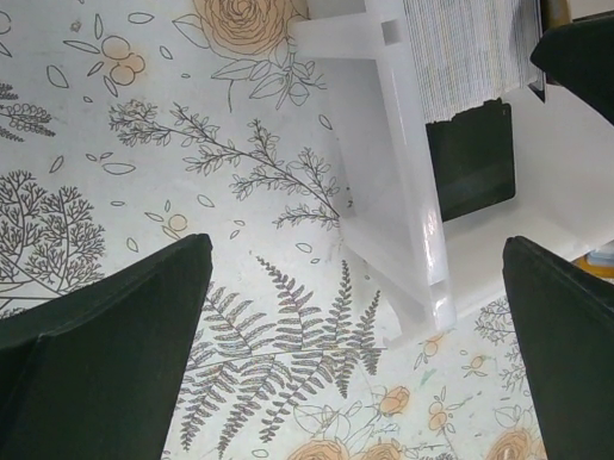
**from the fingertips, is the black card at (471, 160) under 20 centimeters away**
yep

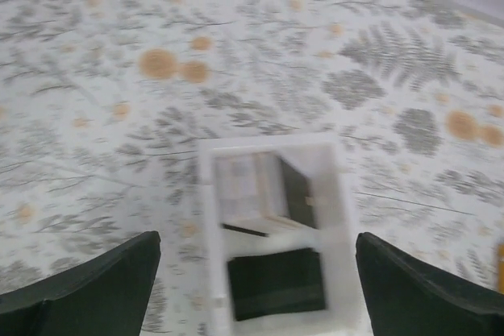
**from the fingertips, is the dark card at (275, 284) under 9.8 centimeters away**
nope

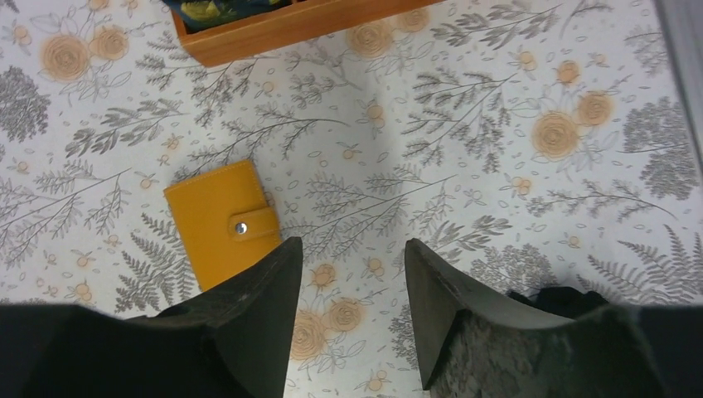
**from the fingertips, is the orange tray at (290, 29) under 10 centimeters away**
nope

